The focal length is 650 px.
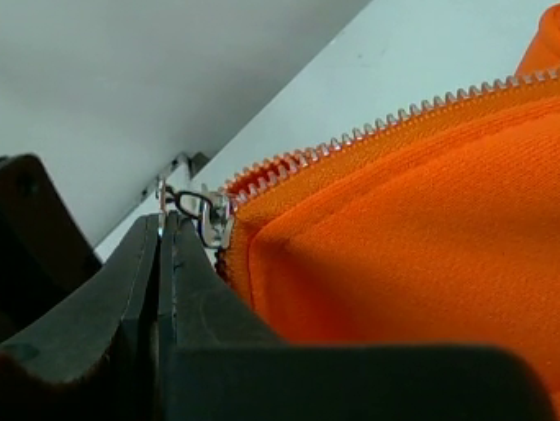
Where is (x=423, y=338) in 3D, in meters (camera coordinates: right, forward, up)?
(0.034, 0.166, -0.030)

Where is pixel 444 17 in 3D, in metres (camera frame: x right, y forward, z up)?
(0.140, 0.566, 0.167)

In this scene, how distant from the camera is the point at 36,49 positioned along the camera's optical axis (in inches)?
27.49

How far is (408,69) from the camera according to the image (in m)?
0.56

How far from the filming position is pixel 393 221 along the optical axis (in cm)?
15.6

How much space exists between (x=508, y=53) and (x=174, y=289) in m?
0.44

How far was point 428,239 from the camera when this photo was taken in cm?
15.9

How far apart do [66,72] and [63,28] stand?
0.178 ft

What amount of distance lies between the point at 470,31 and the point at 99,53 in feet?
1.33

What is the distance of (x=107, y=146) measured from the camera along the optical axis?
0.78 meters

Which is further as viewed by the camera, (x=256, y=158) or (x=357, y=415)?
(x=256, y=158)

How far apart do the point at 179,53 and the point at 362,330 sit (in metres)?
0.61

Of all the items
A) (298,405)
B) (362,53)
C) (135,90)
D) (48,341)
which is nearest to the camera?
(298,405)

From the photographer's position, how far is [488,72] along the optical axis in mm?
485

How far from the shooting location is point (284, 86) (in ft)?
2.53

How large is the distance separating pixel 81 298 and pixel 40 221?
0.10 meters

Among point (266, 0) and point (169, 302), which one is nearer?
point (169, 302)

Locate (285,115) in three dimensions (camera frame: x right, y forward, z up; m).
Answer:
(0.005, 0.678, 0.100)

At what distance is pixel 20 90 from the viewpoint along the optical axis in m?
0.72

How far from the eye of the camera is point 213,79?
0.75 metres

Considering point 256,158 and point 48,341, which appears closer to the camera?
point 48,341

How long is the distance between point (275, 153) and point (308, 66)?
11.7cm

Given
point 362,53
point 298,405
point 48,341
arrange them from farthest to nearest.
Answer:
point 362,53 → point 48,341 → point 298,405
